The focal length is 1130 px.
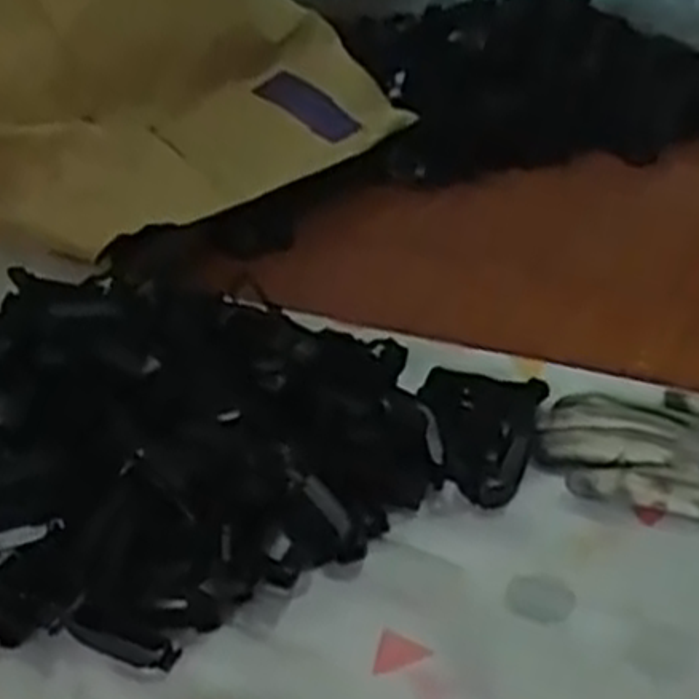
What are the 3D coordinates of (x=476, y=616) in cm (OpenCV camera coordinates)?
(5.8, 12.3, 52.0)

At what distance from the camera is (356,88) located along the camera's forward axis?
1012mm

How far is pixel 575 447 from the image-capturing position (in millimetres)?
618

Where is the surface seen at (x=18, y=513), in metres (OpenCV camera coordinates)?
(-0.152, 0.075, 0.511)

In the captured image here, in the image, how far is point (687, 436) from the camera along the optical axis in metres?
0.622

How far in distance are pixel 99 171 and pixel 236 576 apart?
40.0 centimetres

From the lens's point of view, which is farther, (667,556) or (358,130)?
(358,130)

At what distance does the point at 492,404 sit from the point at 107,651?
0.283m

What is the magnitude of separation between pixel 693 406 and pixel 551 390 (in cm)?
8.0

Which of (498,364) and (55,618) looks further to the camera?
(498,364)

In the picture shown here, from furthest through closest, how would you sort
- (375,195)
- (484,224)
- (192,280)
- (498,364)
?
(484,224) → (375,195) → (192,280) → (498,364)

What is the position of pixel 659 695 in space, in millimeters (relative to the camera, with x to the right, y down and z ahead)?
(132, 147, 483)

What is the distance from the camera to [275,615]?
51.8 centimetres

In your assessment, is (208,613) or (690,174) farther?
(690,174)

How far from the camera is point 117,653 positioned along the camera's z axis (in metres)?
0.488

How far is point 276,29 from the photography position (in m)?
0.980

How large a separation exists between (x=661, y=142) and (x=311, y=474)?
30.51 inches

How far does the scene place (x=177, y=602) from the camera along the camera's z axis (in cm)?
50.5

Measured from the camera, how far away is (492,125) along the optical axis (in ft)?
3.946

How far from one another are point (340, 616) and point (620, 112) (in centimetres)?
80.4

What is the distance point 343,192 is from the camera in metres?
0.900

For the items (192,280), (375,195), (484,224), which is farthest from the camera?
(484,224)

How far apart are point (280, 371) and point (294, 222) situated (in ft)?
0.964
